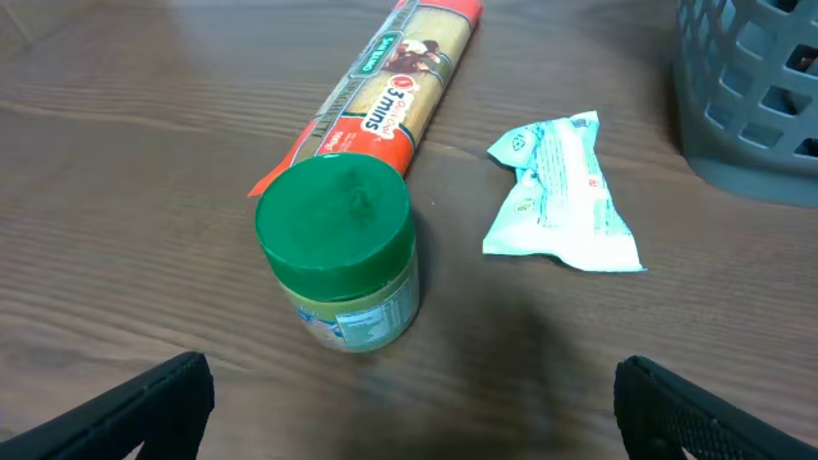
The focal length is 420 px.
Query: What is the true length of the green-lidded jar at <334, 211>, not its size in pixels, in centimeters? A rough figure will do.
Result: 10 cm
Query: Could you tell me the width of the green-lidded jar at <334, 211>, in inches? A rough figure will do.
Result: 2 in
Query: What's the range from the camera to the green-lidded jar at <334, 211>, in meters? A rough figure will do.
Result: 0.17 m
